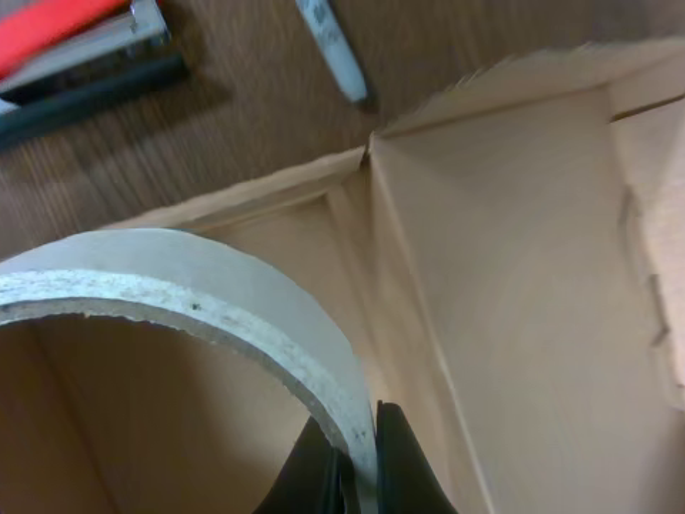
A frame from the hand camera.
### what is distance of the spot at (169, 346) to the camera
roughly 20 cm

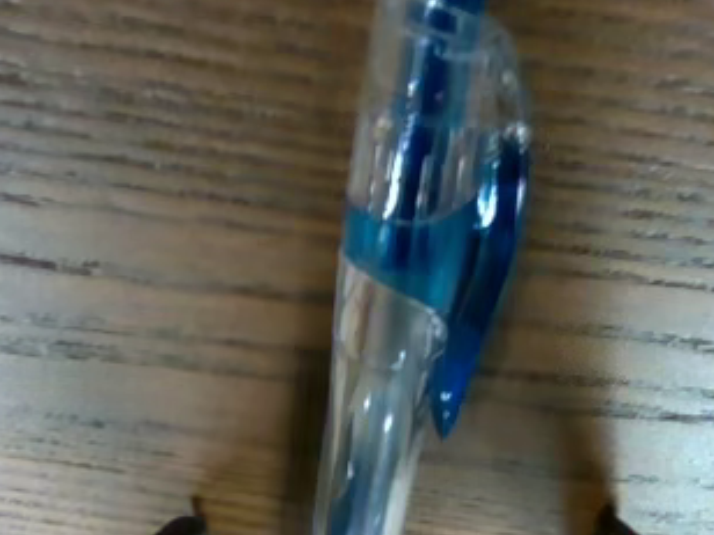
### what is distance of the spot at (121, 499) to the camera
roughly 10 cm

